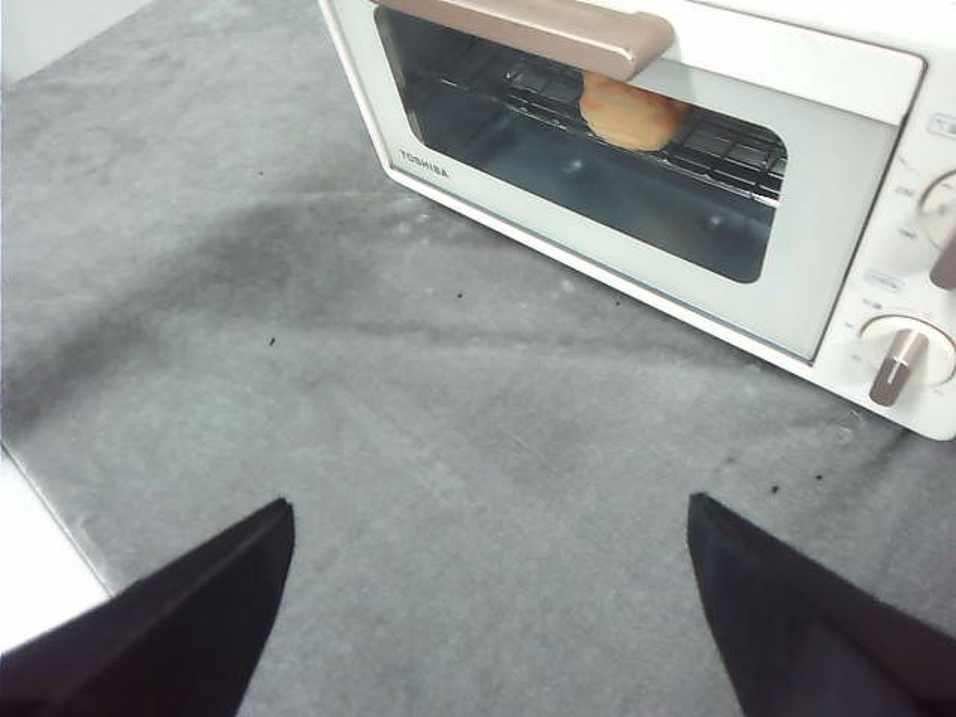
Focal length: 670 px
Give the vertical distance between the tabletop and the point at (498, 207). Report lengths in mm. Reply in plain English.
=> Its height is 33 mm.
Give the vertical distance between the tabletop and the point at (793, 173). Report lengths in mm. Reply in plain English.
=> Its height is 143 mm.
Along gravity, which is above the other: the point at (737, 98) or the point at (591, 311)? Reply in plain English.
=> The point at (737, 98) is higher.
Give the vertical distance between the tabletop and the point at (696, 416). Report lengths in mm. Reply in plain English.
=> Its height is 0 mm.
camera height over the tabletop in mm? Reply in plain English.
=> The camera is at 329 mm.
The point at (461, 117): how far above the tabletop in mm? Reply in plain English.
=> It's 56 mm up.
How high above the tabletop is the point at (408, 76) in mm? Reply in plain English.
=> It's 100 mm up.
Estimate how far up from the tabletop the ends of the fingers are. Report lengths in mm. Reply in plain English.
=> The drop is 211 mm.
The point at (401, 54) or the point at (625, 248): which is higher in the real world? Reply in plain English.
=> It's the point at (401, 54).
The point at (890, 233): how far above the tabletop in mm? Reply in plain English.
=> It's 135 mm up.
